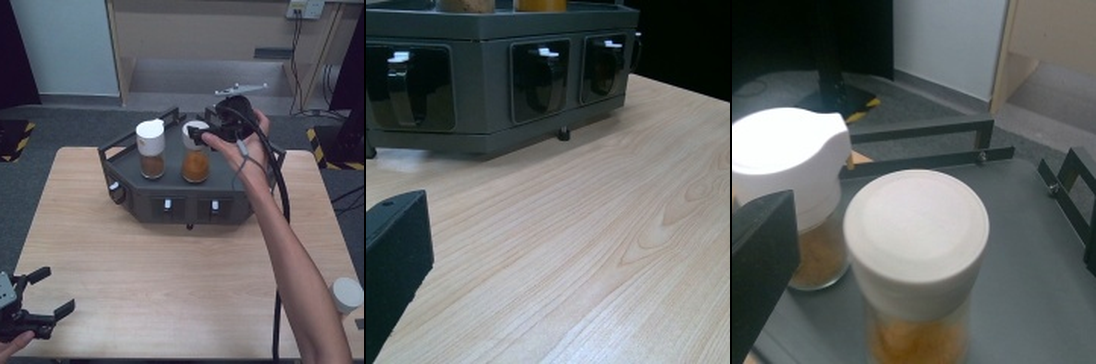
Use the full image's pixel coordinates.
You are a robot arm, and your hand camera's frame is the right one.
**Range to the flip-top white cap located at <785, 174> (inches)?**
8.2 inches

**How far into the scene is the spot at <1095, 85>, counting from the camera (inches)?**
76.4 inches

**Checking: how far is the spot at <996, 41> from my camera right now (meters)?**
1.572 meters

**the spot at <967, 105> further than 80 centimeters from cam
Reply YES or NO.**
YES

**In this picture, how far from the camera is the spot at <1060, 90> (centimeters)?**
193.5 centimeters

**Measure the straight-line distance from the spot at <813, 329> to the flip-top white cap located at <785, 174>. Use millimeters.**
133 millimeters

